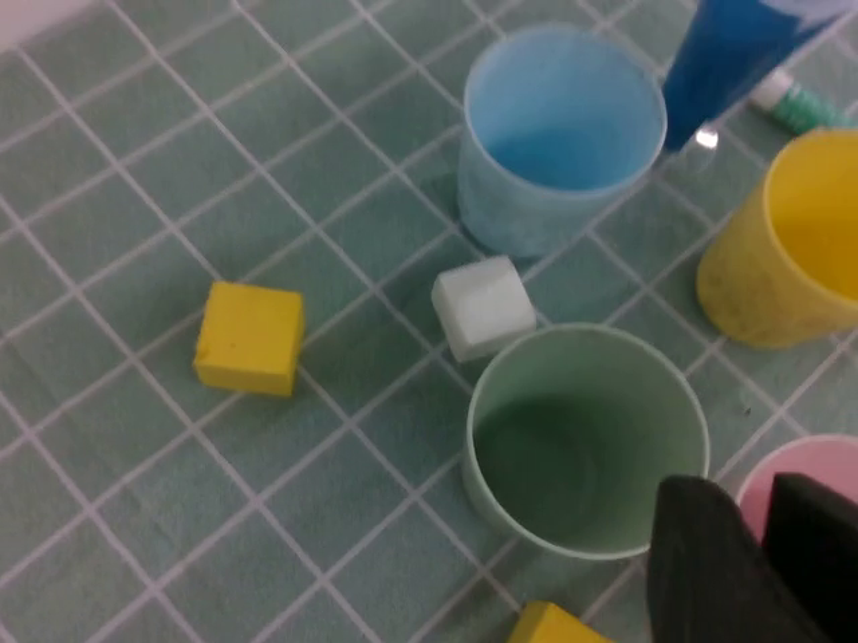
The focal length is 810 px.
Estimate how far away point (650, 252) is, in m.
0.391
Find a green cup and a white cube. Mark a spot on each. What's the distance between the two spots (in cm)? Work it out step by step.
Green cup: pixel (585, 434), depth ≈ 33.7 cm
White cube: pixel (481, 308), depth ≈ 33.4 cm
Difference across the image ≈ 6.7 cm
Depth difference = 33.7 - 33.4 = 0.3 cm
Total distance = sqrt(difference across the image^2 + depth difference^2) = sqrt(6.7^2 + 0.3^2) = 6.7 cm
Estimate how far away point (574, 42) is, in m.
0.325
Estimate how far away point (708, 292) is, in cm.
37.3
